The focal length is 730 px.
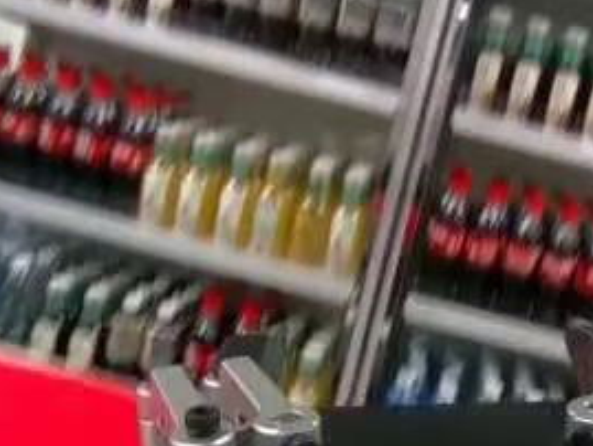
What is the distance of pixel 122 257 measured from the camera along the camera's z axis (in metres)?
1.15

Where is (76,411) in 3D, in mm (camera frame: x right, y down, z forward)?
(-108, 95, 395)

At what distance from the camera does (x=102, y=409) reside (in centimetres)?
39.9

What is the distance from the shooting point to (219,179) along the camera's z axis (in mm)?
1025

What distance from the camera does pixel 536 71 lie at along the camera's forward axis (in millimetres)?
962

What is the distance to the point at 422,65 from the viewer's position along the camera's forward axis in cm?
95.0

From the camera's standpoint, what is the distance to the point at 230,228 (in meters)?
1.01

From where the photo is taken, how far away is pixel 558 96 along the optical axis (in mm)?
964

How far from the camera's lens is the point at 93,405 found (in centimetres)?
40.2

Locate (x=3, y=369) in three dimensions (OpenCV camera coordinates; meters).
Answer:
(-0.150, 0.077, 0.421)

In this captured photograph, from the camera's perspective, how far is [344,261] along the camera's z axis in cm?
98.5
